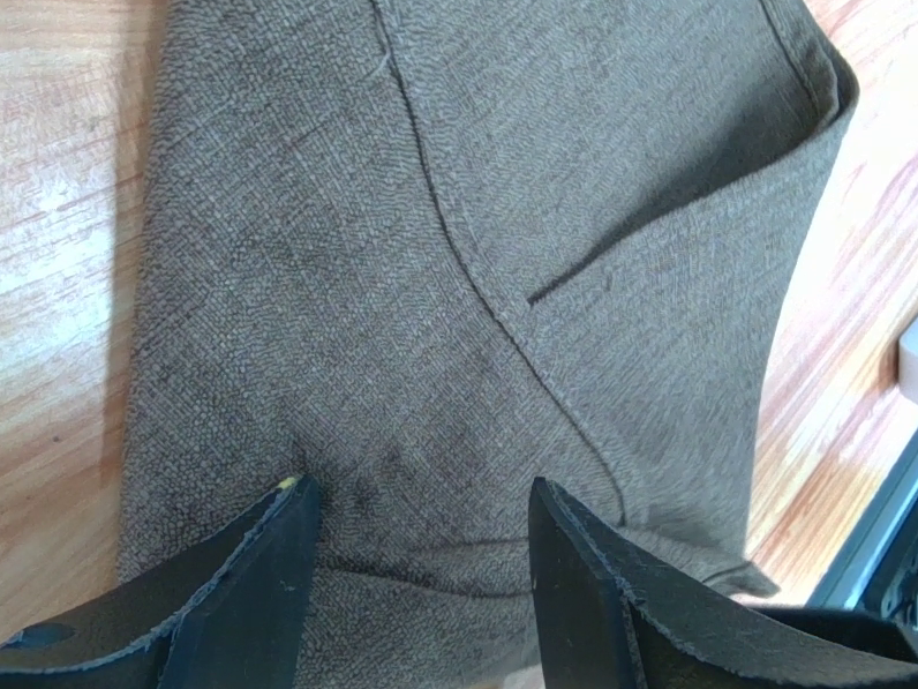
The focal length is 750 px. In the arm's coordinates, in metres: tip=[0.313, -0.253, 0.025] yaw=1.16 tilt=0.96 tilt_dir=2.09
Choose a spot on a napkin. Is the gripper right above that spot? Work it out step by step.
Napkin: at (471, 240)
Going straight down, the gripper lands at: (357, 477)
Gap right in the image: about 0.031 m
Gap up in the image: about 0.053 m
Image right, in the arm's axes = (cos(yaw), sin(yaw)) = (cos(1.16), sin(1.16)) = (0.399, 0.917)
Image up, in the arm's axes = (-sin(yaw), cos(yaw)) = (-0.917, 0.399)
Move = gap right * image right + gap up * image up = 0.031 * (0.399, 0.917) + 0.053 * (-0.917, 0.399) = (-0.036, 0.050) m
Target = tip + move = (0.313, -0.253) + (-0.036, 0.050) = (0.277, -0.203) m
Distance to move = sqrt((-0.036)^2 + 0.050^2) = 0.062 m
Lined up (within 0.02 m)? 0.062 >= 0.02, so no
